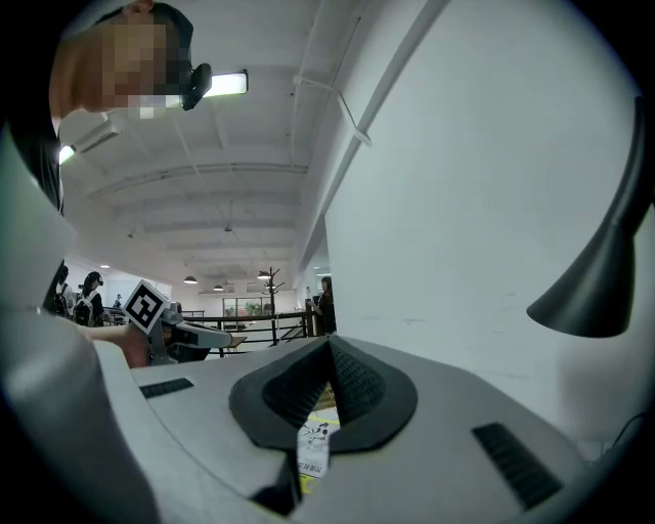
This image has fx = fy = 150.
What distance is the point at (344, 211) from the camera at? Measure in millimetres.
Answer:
The point at (344, 211) sits about 1238 mm away.
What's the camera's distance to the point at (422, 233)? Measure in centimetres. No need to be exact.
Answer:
It's roughly 52 cm from the lens.
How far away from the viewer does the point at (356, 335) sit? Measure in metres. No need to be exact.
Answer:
Approximately 1.05 m.
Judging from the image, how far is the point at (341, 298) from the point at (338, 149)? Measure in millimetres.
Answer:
Roughly 1337 mm.
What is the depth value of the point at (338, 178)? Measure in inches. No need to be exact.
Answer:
49 in, roughly.
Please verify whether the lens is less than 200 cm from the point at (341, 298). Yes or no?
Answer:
yes
